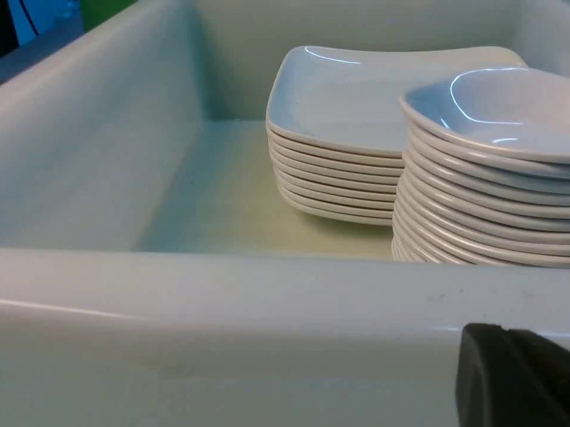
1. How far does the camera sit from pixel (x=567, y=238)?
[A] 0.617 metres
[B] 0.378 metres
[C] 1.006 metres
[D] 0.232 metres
D
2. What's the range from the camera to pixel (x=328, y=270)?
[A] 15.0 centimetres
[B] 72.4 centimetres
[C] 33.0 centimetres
A
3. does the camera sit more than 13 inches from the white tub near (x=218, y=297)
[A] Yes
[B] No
B
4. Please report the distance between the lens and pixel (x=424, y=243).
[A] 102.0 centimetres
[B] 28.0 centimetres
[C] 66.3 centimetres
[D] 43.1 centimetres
B
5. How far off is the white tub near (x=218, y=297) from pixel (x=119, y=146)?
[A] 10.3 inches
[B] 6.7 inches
A
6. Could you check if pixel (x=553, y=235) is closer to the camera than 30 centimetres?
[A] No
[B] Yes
B
